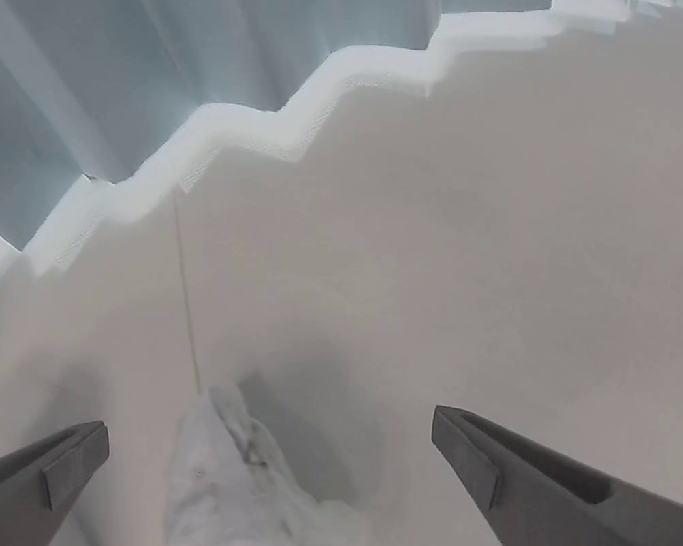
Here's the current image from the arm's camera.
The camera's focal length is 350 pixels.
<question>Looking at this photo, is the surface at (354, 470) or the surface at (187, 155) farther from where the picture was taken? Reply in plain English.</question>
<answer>The surface at (187, 155) is the more distant one.</answer>
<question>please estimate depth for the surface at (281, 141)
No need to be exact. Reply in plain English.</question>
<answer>Close to 0.39 meters.</answer>
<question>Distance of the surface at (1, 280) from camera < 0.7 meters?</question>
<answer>Yes</answer>
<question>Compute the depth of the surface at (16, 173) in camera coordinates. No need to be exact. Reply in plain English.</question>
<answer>0.31 meters from the camera.</answer>
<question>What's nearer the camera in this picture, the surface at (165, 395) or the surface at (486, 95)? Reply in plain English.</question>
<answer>It's the surface at (165, 395).</answer>
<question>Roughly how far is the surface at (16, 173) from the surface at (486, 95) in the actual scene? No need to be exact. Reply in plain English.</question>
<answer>Just about 0.58 meters.</answer>
